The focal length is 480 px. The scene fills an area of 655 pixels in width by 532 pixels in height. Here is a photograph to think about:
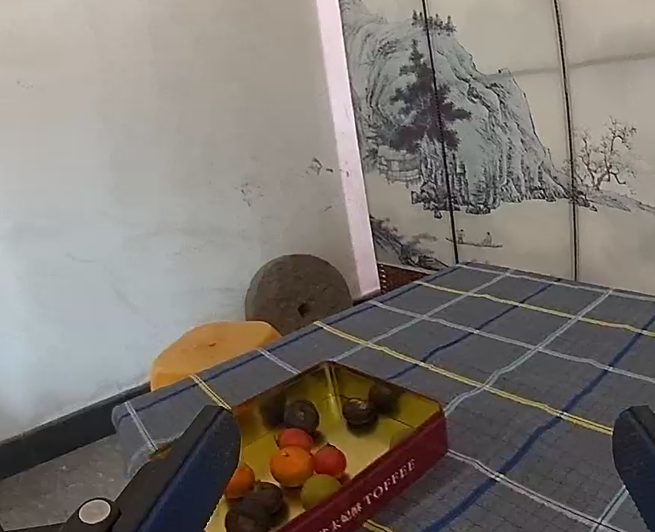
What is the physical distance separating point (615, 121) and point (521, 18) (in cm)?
44.5

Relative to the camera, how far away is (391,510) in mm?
348

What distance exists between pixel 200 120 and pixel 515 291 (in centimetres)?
138.6

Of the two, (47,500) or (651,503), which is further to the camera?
(47,500)

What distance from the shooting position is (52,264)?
150.4 centimetres

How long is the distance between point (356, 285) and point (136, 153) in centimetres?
113.3

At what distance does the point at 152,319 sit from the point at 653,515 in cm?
182.7

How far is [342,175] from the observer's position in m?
2.063

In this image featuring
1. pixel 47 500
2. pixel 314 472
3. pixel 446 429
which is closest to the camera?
pixel 314 472

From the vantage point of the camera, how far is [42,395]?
5.012ft

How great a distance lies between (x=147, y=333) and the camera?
1.727 meters

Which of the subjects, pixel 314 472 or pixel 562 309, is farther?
pixel 562 309

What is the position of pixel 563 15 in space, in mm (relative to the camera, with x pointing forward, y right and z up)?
(1024, 596, 684)

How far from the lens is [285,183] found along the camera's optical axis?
1930 mm

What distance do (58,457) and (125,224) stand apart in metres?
0.950

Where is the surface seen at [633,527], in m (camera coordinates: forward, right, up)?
(0.253, 0.212, -0.194)

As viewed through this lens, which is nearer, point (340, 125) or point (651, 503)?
point (651, 503)

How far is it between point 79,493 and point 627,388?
1643 millimetres

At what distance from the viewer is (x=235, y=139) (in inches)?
70.39

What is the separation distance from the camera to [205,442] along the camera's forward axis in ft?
0.311

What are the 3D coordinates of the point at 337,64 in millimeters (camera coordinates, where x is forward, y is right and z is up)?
(1888, 14, 852)

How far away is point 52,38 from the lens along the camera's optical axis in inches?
53.08

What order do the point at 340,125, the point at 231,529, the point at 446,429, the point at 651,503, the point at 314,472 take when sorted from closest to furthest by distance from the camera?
the point at 651,503, the point at 231,529, the point at 314,472, the point at 446,429, the point at 340,125
